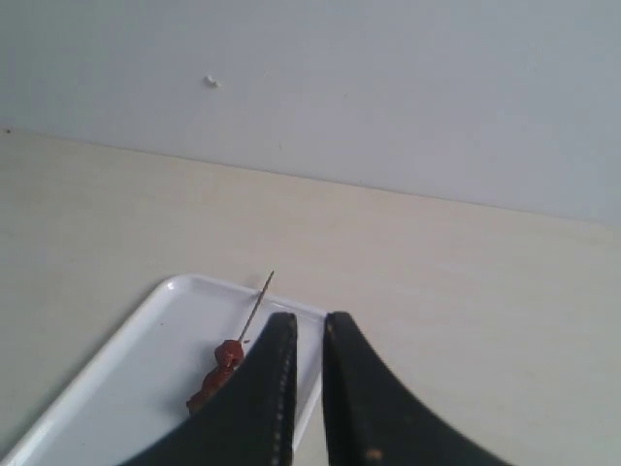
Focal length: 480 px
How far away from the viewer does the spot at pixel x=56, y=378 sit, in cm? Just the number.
42.2
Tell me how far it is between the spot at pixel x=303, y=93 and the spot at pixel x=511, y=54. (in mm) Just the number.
240
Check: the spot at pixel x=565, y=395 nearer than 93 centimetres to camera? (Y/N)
Y
